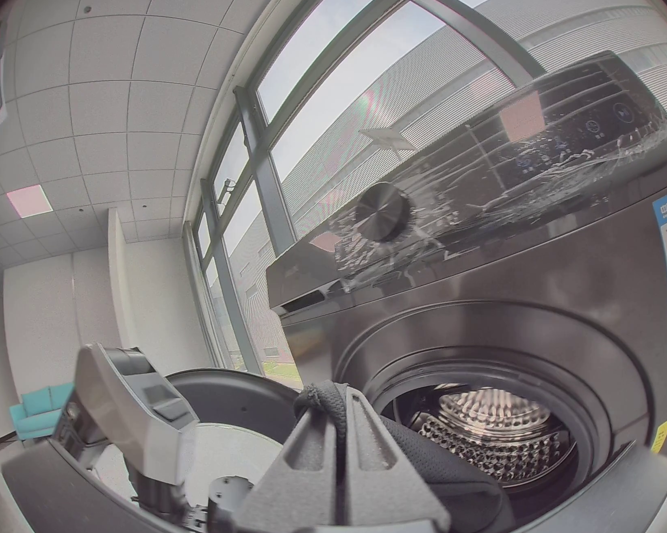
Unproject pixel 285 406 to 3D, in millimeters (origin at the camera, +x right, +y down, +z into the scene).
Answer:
(-74, 215, 280)

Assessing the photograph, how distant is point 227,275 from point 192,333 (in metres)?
1.637

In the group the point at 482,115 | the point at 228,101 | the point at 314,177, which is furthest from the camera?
the point at 228,101

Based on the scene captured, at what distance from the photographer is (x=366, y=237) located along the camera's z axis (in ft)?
0.694

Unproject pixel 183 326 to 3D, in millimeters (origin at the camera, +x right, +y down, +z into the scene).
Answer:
(-2568, 991, 3055)

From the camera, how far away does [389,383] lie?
0.790ft

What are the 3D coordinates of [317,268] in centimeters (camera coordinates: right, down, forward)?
(-2.3, 0.3, 29.1)

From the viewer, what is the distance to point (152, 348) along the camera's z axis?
2.622 m

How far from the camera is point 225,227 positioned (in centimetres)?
243.5

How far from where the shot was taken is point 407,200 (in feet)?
0.623

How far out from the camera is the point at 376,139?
940 mm

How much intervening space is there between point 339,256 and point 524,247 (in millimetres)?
191

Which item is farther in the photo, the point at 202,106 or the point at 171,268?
the point at 171,268

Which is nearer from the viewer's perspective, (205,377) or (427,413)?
(205,377)

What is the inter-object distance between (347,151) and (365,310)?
1.073 metres

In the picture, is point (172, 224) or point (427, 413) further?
point (172, 224)

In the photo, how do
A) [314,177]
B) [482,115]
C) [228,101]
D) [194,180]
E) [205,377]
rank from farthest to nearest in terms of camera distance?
[194,180] → [228,101] → [314,177] → [205,377] → [482,115]

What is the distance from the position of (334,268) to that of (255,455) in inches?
12.63

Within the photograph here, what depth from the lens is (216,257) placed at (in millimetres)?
2592

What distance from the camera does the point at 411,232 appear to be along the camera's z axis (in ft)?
0.616

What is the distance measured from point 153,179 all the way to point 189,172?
506 millimetres

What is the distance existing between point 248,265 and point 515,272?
7.293ft

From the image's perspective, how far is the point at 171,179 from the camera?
2362 mm
